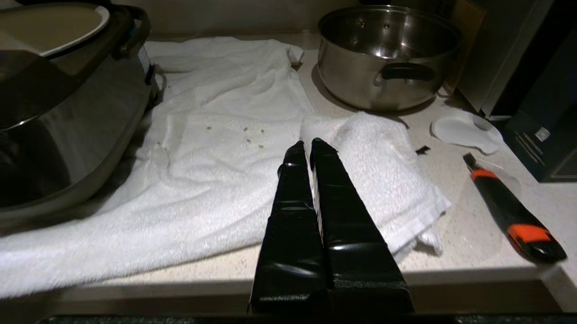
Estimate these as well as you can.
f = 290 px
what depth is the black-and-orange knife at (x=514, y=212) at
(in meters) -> 0.353 m
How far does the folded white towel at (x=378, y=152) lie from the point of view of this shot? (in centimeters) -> 34.3 cm
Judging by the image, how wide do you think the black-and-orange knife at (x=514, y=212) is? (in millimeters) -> 38 mm
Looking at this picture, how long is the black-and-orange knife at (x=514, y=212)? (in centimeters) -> 17.3 cm
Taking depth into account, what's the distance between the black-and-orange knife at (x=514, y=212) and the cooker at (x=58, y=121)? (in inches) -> 20.4 in
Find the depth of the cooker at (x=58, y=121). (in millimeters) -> 287 mm
